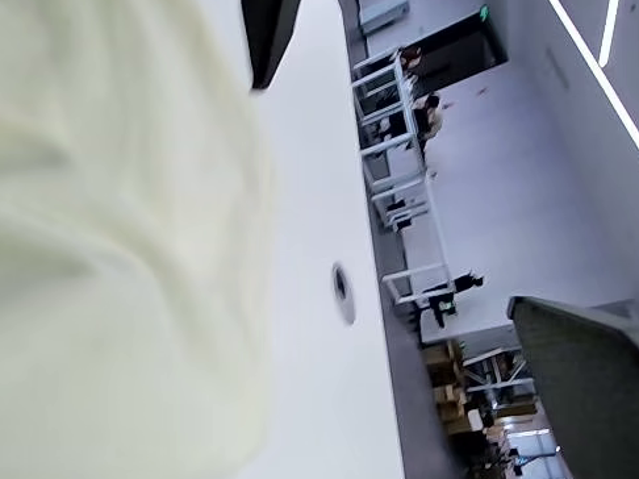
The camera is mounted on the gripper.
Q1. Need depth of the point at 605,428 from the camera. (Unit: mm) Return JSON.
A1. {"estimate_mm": 59}

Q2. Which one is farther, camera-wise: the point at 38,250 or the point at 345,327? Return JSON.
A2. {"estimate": "point at 345,327"}

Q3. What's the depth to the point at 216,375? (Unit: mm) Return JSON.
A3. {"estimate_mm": 158}

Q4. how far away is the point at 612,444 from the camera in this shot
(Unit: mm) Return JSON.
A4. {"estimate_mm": 58}

